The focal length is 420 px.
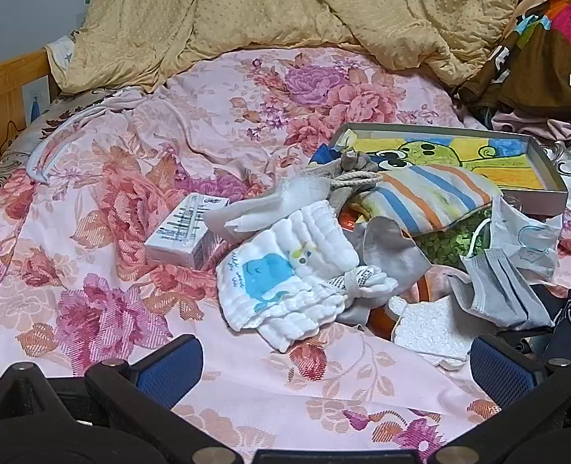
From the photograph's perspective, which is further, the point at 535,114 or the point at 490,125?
the point at 490,125

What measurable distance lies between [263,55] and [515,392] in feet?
2.859

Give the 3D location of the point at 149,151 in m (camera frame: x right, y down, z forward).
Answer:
(-0.185, -0.108, 0.533)

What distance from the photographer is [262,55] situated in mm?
847

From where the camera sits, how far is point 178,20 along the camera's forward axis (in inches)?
35.31

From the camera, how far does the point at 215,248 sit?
0.441 metres

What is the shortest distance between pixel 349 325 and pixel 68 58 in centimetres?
79.3

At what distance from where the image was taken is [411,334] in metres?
0.303

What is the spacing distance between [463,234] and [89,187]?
38.6 cm

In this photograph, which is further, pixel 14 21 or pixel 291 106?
pixel 14 21

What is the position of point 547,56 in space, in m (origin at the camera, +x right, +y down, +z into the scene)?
(0.481, -0.337, 0.617)

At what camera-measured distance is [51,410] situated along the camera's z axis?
69mm

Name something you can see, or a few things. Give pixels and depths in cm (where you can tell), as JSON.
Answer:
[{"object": "pink floral sheet", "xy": [277, 389]}, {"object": "white whale cloth", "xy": [285, 278], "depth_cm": 32.7}]

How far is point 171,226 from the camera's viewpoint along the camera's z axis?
1.372ft

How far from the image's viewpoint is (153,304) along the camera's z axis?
12.93 inches

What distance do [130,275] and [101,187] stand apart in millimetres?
100

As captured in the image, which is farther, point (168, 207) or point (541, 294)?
point (168, 207)

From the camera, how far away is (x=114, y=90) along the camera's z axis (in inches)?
30.17
